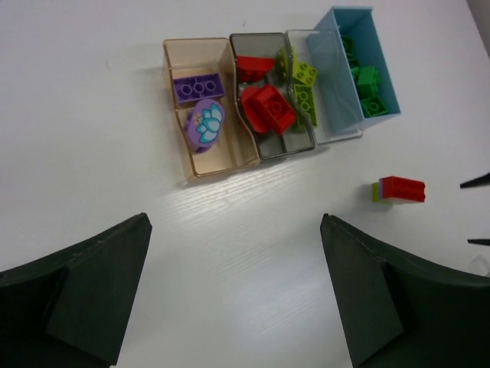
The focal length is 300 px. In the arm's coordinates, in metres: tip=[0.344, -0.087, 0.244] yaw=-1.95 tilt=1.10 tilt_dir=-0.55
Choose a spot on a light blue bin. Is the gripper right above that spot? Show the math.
Light blue bin: pixel (353, 22)
Where the gripper would land: (179, 237)
Gap right in the image ≈ 0.247 m
Gap up in the image ≈ 0.327 m
Image right, in the arm's axes = (cos(yaw), sin(yaw)) = (cos(-1.95), sin(-1.95)) = (-0.370, -0.929)
Image up, in the arm's axes = (-sin(yaw), cos(yaw)) = (0.929, -0.370)
Move = gap right · image right + gap up · image up = 0.247 · (-0.370, -0.929) + 0.327 · (0.929, -0.370) = (0.212, -0.350) m
Goal = tip + move = (0.344, -0.087) + (0.212, -0.350) = (0.556, -0.437) m
Distance to move = √(0.212² + (-0.350)²) = 0.409 m
Lined up (within 0.02 m)? 0.409 ≥ 0.02, so no
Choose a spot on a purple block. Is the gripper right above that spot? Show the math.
Purple block: pixel (191, 88)
Where the gripper would land: (179, 237)
Gap right in the image ≈ 0.005 m
Gap up in the image ≈ 0.185 m
Image right, in the arm's axes = (cos(yaw), sin(yaw)) = (cos(-1.95), sin(-1.95)) = (-0.370, -0.929)
Image up, in the arm's axes = (-sin(yaw), cos(yaw)) = (0.929, -0.370)
Move = gap right · image right + gap up · image up = 0.005 · (-0.370, -0.929) + 0.185 · (0.929, -0.370) = (0.170, -0.073) m
Goal = tip + move = (0.344, -0.087) + (0.170, -0.073) = (0.514, -0.160) m
Distance to move = √(0.170² + (-0.073)²) = 0.185 m
Lined up (within 0.02 m)? 0.185 ≥ 0.02, so no
